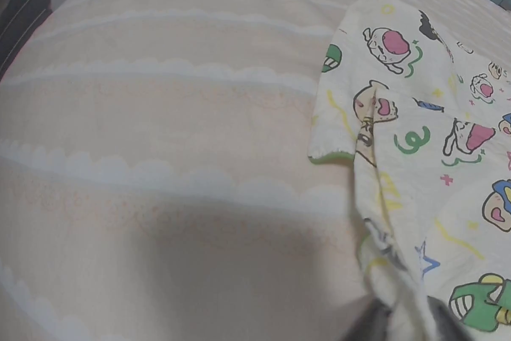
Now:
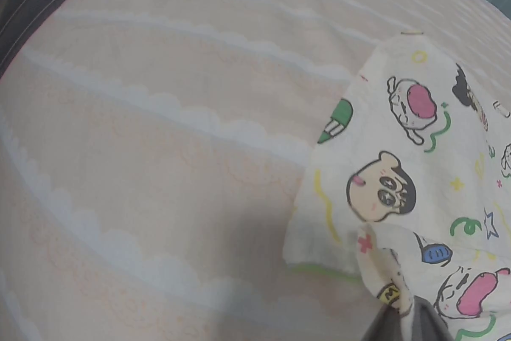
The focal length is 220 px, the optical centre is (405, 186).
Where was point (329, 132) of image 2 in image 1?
[328, 65]
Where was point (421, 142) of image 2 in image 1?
[401, 71]
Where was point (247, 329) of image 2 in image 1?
[284, 215]
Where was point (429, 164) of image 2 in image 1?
[410, 85]
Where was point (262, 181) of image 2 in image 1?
[279, 105]
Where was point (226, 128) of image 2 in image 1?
[238, 74]
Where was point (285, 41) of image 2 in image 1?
[270, 12]
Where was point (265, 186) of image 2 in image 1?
[282, 108]
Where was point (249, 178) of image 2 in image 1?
[268, 104]
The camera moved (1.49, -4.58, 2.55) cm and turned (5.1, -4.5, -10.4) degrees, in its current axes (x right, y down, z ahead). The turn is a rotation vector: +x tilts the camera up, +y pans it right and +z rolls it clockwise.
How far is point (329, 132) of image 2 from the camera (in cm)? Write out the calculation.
Match in image 1: (328, 65)
Lens distortion: too large to triangulate
Depth ≈ 12.1 cm
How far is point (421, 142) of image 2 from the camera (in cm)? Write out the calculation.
Match in image 1: (401, 71)
Lens distortion: too large to triangulate
Depth ≈ 15.0 cm
